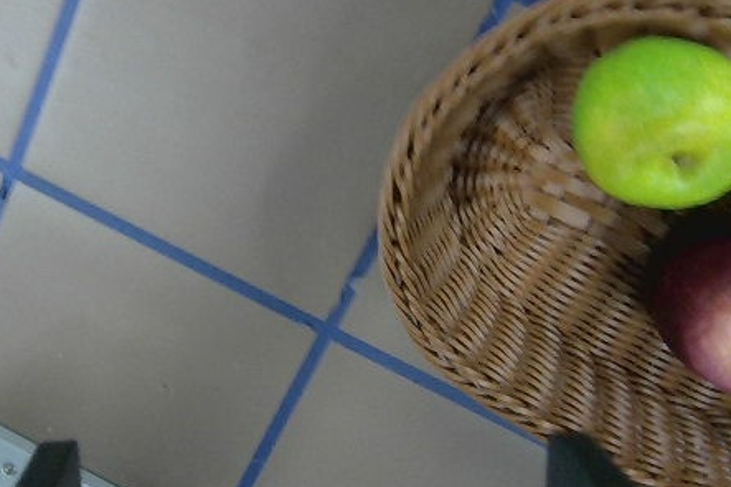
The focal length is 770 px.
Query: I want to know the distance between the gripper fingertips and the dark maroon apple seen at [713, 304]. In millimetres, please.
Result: 316 mm.
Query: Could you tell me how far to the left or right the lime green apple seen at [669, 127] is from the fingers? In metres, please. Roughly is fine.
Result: Right 0.18 m.
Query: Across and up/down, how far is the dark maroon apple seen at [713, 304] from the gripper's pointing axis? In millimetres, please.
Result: Right 220 mm, then down 32 mm.
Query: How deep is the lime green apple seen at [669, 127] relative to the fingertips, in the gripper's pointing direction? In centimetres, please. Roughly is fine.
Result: 20 cm.
